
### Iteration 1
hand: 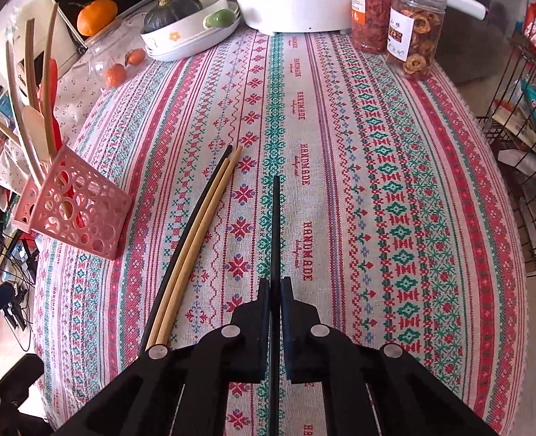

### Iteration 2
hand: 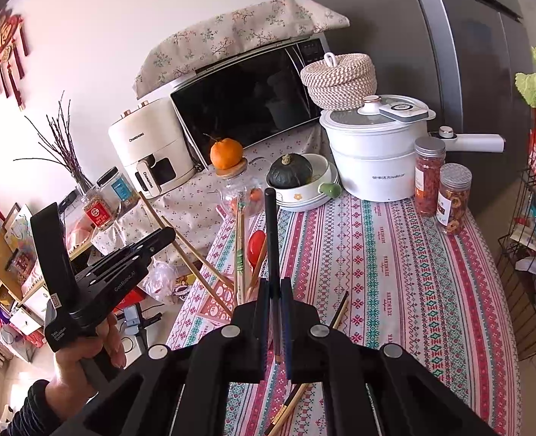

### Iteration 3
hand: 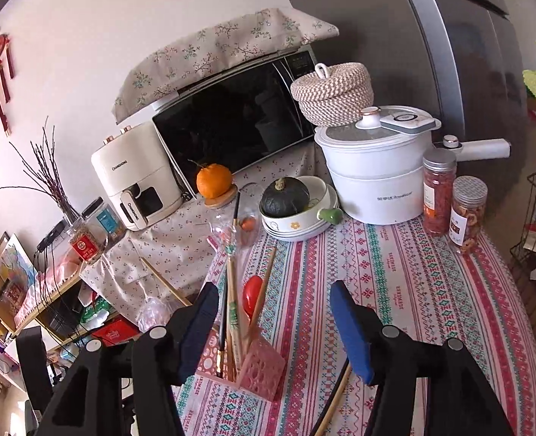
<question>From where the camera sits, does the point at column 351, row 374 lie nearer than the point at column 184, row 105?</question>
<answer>Yes</answer>
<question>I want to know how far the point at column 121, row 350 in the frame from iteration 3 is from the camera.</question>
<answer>66 mm</answer>
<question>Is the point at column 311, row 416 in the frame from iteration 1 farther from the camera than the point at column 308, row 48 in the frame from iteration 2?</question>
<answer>No</answer>
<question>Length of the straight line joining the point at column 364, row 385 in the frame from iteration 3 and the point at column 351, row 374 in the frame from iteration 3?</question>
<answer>25 mm</answer>
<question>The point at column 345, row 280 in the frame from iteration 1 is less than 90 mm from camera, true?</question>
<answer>No</answer>
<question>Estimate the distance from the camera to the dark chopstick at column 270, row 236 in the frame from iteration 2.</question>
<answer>129 mm</answer>
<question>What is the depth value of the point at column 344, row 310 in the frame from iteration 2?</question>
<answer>318 mm</answer>
